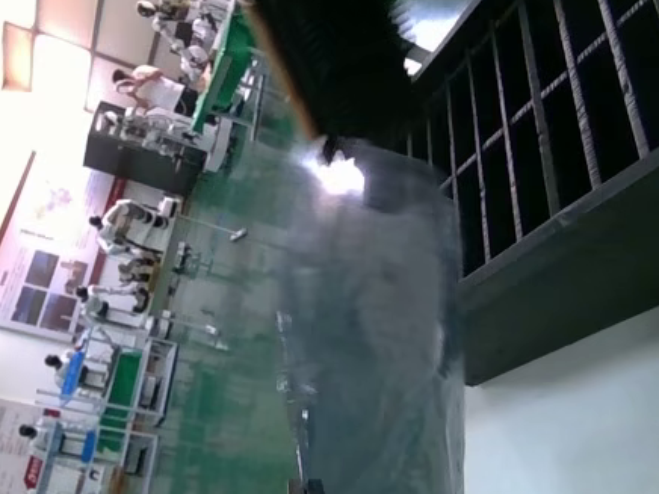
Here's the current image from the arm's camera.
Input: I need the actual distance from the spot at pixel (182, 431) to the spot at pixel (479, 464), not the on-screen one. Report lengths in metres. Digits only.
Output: 5.458
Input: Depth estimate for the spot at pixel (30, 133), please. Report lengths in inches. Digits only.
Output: 333.5
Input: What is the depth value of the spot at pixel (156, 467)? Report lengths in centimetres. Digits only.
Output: 623.5
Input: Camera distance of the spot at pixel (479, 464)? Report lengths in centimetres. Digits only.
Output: 63.2
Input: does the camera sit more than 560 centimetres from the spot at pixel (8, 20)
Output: yes
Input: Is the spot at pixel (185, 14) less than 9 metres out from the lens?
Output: yes
